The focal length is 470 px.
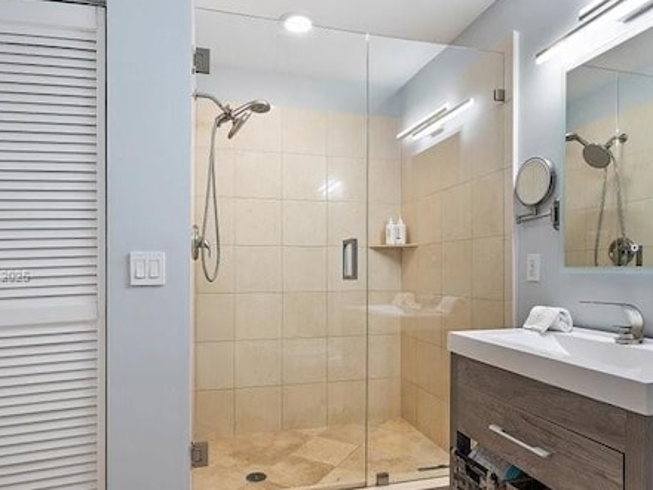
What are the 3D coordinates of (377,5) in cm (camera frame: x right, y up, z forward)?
(25, 118, 244)

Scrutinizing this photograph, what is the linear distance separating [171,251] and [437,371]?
1374 millimetres

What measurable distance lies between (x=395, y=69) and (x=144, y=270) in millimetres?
1444

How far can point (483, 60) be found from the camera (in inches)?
90.9

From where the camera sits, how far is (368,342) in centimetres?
224

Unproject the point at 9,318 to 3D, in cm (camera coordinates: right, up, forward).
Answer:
(-102, -24, 148)

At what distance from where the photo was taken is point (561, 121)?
76.9 inches

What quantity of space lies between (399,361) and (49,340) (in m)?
1.49

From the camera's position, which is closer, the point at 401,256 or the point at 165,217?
the point at 165,217

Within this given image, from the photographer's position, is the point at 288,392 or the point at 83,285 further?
the point at 288,392

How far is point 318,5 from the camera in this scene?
7.98ft

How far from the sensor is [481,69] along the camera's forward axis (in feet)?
7.56

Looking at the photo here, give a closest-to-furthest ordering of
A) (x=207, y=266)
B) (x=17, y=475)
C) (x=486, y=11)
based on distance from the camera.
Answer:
1. (x=17, y=475)
2. (x=207, y=266)
3. (x=486, y=11)

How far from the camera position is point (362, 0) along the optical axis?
2399 mm

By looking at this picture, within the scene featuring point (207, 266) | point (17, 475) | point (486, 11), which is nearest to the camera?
point (17, 475)

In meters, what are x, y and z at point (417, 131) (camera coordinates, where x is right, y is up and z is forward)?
(0.42, 0.53, 2.28)

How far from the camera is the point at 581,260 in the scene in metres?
1.82

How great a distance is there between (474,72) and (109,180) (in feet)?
5.57

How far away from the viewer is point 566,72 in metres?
1.94

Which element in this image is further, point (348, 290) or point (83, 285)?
point (348, 290)

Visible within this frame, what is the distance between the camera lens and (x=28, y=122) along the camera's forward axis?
1540 mm

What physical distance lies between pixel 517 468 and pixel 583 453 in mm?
387

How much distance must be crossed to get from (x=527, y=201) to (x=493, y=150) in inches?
12.7
